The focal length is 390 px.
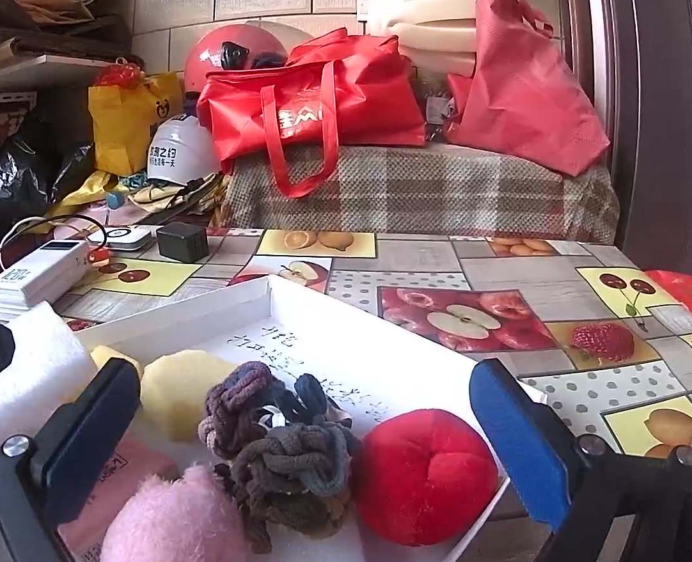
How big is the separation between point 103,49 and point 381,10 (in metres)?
0.711

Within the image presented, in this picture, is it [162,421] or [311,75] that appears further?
[311,75]

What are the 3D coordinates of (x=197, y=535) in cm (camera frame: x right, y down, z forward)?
(-4.7, 8.8, 10.7)

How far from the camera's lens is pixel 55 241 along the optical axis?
401 millimetres

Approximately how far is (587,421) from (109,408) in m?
0.279

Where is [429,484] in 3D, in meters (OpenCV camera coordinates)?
(0.035, 0.081, 0.141)

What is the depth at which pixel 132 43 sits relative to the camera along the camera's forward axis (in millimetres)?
884

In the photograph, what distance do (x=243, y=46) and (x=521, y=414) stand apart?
840mm

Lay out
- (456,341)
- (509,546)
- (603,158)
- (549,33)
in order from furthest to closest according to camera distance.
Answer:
(549,33) > (603,158) > (456,341) > (509,546)

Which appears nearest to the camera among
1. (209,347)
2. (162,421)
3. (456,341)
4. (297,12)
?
(162,421)

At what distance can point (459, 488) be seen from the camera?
141mm

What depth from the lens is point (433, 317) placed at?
0.365m

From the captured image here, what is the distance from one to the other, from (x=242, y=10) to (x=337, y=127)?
1.920ft

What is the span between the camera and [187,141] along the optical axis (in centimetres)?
75.9

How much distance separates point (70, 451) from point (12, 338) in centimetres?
8.4

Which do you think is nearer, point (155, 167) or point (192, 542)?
point (192, 542)

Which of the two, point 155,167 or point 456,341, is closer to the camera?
point 456,341

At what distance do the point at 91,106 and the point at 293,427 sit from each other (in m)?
0.885

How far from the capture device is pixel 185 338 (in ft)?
0.947

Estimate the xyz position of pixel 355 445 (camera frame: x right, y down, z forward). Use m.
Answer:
(0.006, 0.074, 0.167)

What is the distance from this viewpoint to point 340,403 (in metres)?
0.252

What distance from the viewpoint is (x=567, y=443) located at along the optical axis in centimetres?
7.2

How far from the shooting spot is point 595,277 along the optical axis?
17.01 inches
